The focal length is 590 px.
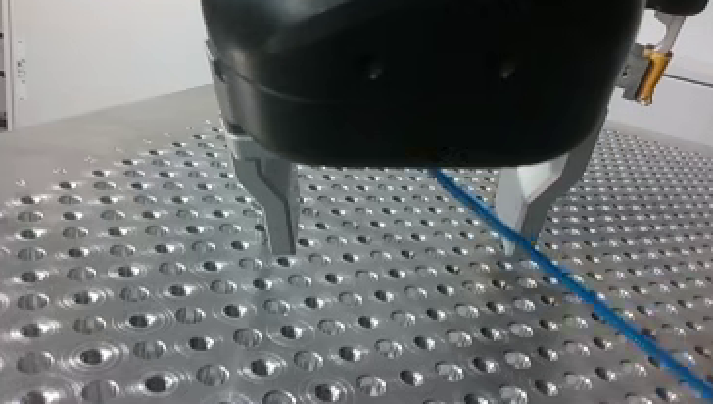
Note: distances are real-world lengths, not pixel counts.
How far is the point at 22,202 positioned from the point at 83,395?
0.378ft

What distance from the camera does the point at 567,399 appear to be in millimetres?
186

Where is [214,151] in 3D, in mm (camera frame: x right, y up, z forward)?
(-77, 27, 323)

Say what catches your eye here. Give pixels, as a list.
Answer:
- blue cable (604,306)

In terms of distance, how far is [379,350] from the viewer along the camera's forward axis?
0.191 metres

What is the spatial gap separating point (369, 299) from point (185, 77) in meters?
1.235

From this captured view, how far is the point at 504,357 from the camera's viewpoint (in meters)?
0.199

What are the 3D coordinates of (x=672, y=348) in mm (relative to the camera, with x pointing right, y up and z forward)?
(121, -56, 228)

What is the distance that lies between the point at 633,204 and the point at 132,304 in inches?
12.86

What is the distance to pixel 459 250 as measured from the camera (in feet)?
0.897

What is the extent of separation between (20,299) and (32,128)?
15.4 cm

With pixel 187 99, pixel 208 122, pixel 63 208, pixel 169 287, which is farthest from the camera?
pixel 187 99

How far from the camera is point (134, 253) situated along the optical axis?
0.212 meters

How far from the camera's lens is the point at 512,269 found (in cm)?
26.4

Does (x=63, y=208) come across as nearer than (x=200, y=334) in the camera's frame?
No

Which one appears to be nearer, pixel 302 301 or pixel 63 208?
pixel 302 301

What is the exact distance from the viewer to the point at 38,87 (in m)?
1.491

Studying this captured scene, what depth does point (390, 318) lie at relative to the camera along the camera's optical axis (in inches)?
8.16
